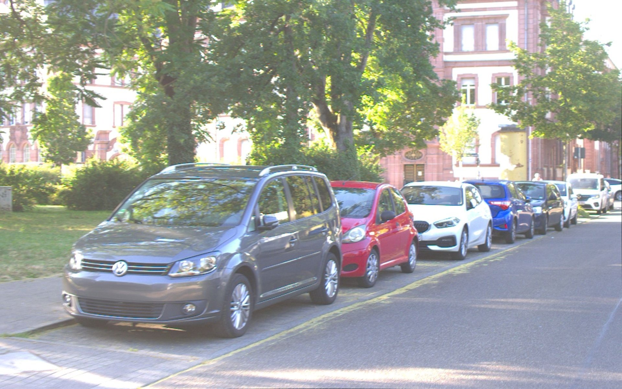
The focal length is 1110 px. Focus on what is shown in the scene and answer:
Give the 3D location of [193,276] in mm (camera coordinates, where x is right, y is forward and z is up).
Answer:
(-1069, 10303, -792)

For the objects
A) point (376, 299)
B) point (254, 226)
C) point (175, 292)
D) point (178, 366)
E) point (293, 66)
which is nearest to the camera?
point (178, 366)

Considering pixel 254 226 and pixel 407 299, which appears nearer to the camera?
pixel 254 226

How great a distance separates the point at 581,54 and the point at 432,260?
78.7 feet

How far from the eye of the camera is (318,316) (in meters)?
12.3

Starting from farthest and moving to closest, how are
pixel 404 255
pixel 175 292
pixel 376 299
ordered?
pixel 404 255 → pixel 376 299 → pixel 175 292

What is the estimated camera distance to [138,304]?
1008cm

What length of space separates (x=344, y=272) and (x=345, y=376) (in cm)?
462

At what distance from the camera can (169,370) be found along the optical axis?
9.32m

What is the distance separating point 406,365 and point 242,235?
2335 millimetres

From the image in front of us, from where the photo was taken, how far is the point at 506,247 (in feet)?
82.5

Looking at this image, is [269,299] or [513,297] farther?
[513,297]

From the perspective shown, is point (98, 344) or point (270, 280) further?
point (270, 280)

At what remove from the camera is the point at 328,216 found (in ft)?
42.1

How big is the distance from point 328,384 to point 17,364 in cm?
265

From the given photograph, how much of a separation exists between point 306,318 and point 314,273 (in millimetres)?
497

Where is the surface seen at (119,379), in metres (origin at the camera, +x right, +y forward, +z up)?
(-1.51, 8.86, -1.50)

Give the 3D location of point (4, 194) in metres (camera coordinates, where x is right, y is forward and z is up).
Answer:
(-11.38, 41.48, -0.15)

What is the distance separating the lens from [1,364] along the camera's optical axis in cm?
919

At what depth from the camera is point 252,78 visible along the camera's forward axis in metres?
28.3

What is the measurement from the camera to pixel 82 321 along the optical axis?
36.5 feet

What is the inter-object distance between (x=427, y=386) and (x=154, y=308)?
9.88ft

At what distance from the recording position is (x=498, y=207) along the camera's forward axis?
85.0 feet
